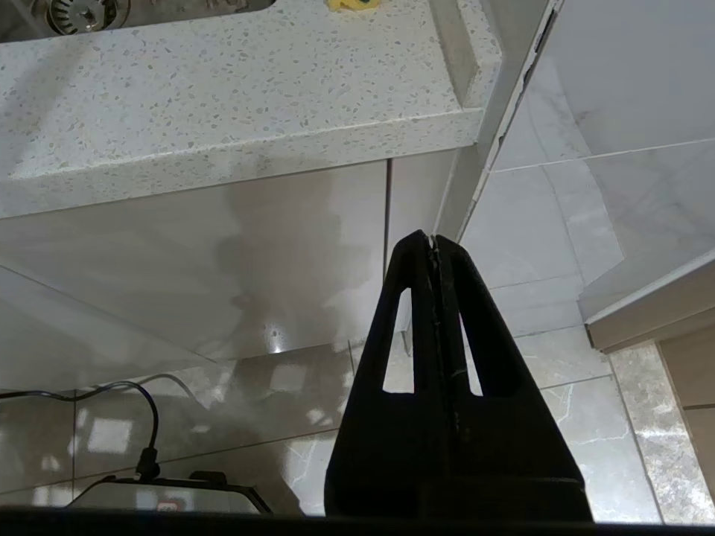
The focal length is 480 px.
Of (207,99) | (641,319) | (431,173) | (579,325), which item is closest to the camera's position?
(207,99)

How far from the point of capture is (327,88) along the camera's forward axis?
296 millimetres

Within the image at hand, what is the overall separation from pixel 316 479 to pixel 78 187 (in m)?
0.883

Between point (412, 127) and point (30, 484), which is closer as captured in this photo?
point (412, 127)

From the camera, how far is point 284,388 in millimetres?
1059

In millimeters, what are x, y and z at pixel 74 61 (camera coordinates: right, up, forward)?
(-174, 127, 304)

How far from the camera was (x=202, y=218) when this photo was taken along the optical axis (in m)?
0.397

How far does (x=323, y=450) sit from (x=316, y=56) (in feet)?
2.961

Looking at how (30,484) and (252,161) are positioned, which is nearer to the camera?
(252,161)

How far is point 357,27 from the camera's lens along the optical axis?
31.0cm

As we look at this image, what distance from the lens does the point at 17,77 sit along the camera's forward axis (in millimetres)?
301

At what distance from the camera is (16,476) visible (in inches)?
41.78

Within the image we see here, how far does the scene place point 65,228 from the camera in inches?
14.70

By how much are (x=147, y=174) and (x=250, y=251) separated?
7.35 inches

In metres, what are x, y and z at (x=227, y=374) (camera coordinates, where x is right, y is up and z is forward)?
(-0.283, -0.231, 1.066)

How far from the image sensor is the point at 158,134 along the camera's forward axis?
28.7cm

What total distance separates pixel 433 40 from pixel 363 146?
0.083m

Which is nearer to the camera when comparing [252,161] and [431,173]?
[252,161]

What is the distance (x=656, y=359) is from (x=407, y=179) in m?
0.998

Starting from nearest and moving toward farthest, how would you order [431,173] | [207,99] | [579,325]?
[207,99] → [431,173] → [579,325]

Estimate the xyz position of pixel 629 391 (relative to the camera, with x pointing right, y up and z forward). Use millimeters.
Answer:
(625, -283, 1066)

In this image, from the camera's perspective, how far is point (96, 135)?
0.943 ft

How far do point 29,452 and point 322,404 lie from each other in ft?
2.096
